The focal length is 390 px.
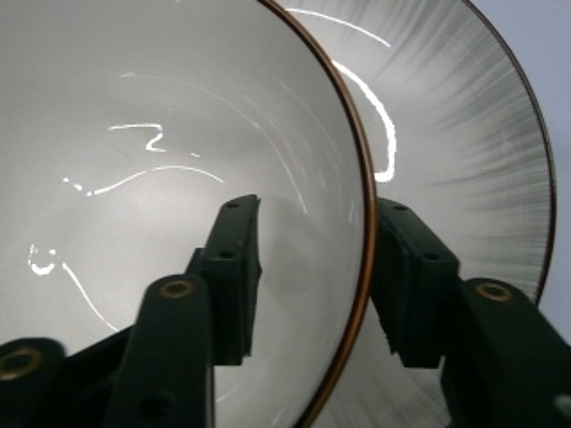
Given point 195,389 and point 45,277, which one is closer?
point 195,389

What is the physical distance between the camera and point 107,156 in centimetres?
17.3

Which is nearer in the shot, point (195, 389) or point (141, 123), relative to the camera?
point (195, 389)

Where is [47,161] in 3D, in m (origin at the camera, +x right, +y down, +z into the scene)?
(-0.105, -0.023, 0.168)

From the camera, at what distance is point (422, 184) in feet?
0.647

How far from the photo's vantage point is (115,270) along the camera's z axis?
0.574 feet

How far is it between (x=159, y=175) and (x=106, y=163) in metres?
0.025

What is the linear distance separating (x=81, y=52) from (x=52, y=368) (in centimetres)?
12.5

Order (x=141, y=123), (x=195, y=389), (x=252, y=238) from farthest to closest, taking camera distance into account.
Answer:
(x=141, y=123), (x=252, y=238), (x=195, y=389)

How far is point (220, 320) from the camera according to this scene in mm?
75

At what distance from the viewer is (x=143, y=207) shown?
0.176m

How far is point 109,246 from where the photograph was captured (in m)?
0.175

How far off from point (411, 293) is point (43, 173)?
0.542ft

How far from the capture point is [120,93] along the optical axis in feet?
0.526

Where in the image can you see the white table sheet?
(566, 54)

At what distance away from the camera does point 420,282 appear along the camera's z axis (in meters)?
0.074

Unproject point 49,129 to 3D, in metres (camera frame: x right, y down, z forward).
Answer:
(-0.101, -0.036, 0.162)
